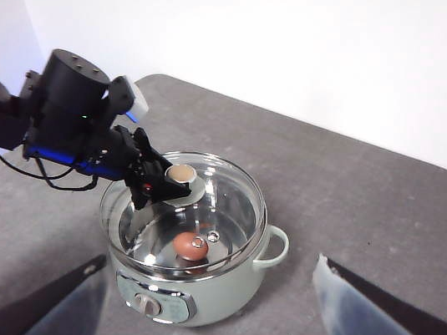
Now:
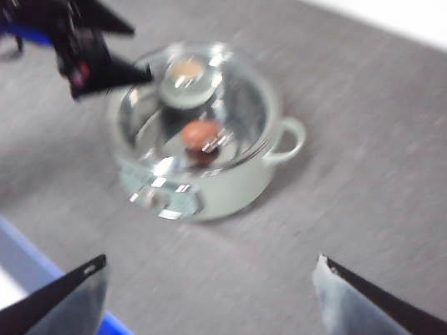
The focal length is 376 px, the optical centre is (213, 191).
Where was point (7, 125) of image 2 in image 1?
[12, 232]
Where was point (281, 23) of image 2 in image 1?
[267, 138]
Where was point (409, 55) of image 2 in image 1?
[383, 165]
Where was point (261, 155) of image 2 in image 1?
[249, 262]
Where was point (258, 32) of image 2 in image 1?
[247, 146]
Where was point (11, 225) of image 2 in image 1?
hidden
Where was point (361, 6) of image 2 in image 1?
[336, 123]
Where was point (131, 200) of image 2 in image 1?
[128, 304]
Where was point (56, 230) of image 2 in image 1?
out of view
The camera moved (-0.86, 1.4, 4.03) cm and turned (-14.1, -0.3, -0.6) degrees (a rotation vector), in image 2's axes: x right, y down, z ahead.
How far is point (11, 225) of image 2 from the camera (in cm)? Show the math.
Match in image 1: hidden, so can't triangulate
Depth ≈ 56.5 cm
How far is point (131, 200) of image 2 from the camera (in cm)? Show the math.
Match in image 1: (128, 304)
Lens distortion: small
Corrected for the turn = (128, 304) rotated by (14.1, 0.3, 0.6) degrees = (133, 207)
Parallax in y = 207 - 200 = 7 px, too small to triangulate
Depth ≈ 58.1 cm
